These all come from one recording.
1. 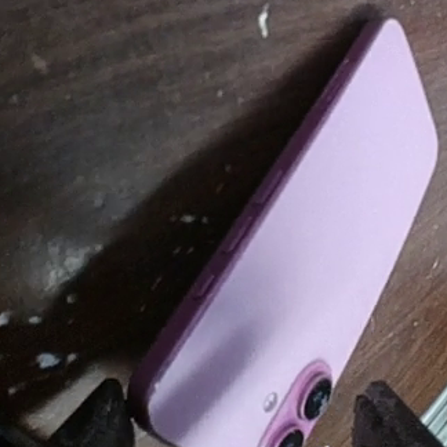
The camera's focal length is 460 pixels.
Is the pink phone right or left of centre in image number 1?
right
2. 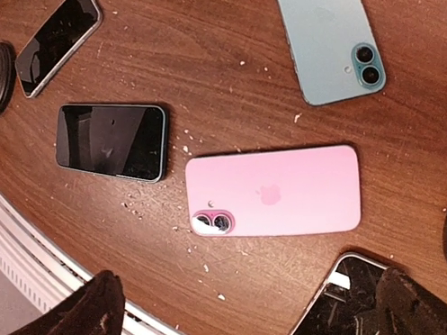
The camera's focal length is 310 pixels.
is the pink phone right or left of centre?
right
